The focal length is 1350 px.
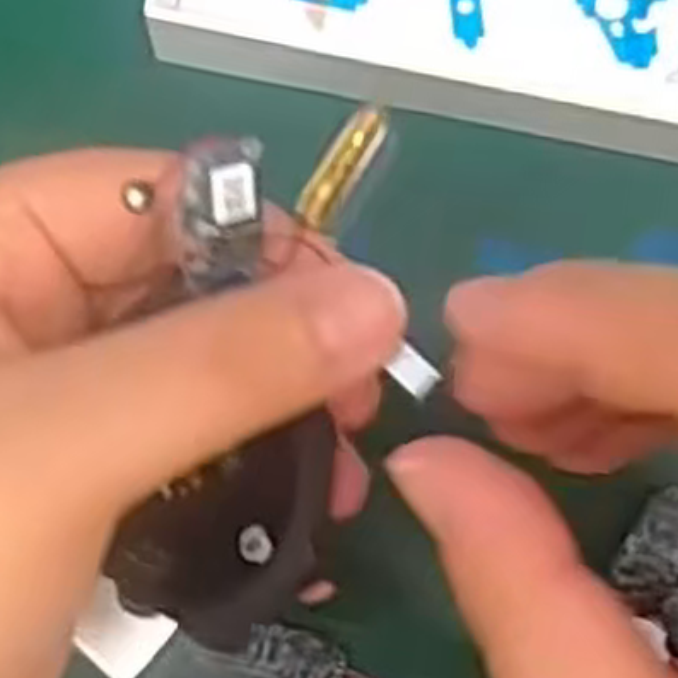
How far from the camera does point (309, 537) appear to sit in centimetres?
20.4

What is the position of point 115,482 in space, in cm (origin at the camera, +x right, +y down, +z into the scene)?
(-3.0, 1.9, 18.0)

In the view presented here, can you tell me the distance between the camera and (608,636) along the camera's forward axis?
17.6 cm

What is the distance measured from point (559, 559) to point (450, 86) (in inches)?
5.47

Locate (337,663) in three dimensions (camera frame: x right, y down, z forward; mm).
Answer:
(-1, 61, 264)

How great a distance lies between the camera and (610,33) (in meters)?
0.29

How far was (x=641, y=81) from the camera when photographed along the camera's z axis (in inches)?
11.59

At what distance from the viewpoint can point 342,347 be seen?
19.0 centimetres

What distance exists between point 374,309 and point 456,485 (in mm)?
27

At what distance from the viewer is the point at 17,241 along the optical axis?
0.20 metres

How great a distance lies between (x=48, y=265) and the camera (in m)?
0.20

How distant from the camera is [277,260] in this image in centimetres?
20.2

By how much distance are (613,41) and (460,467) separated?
5.60 inches

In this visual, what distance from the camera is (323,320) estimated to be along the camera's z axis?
7.40 inches

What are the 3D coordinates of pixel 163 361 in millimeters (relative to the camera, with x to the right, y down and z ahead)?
(-23, 3, 177)
